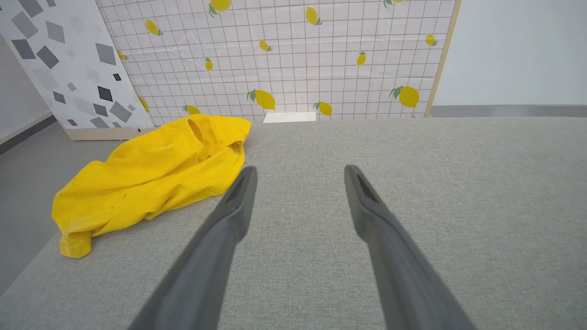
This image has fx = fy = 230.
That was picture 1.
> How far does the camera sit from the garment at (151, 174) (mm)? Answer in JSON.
{"estimate_mm": 290}
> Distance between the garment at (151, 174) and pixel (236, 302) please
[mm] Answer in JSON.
{"estimate_mm": 196}
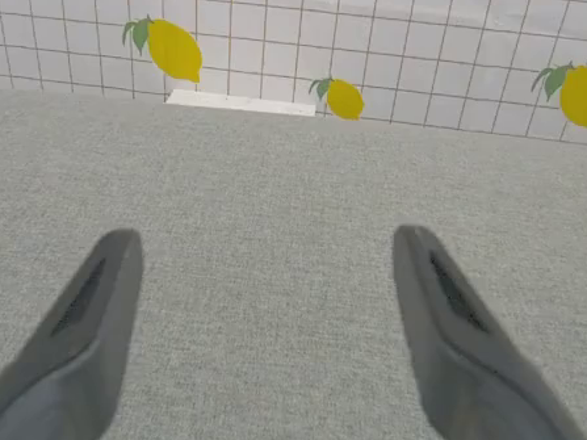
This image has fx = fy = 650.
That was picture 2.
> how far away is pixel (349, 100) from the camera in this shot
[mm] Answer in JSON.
{"estimate_mm": 930}
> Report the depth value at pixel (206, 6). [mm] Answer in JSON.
{"estimate_mm": 868}
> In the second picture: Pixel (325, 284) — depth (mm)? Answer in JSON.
{"estimate_mm": 272}
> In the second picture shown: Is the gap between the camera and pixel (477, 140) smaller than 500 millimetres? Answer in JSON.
{"estimate": true}
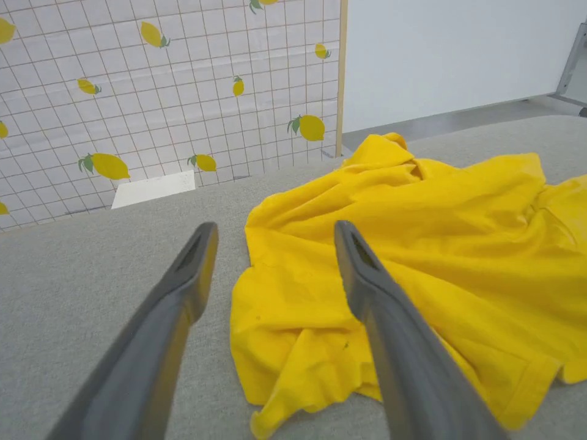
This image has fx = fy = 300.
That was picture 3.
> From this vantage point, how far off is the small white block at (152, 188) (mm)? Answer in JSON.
{"estimate_mm": 778}
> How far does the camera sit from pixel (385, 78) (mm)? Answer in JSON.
{"estimate_mm": 1062}
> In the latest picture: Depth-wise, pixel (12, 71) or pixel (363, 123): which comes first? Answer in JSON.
{"estimate": "pixel (12, 71)"}
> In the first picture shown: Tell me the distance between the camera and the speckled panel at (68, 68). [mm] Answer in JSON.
{"estimate_mm": 909}
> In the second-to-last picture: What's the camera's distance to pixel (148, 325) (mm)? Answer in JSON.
{"estimate_mm": 245}
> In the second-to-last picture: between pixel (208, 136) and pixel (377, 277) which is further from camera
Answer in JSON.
{"estimate": "pixel (208, 136)"}
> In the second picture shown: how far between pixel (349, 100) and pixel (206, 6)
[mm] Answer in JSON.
{"estimate_mm": 240}
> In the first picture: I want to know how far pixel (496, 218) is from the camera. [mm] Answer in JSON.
{"estimate_mm": 231}
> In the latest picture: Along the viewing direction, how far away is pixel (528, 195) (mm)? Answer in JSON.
{"estimate_mm": 259}
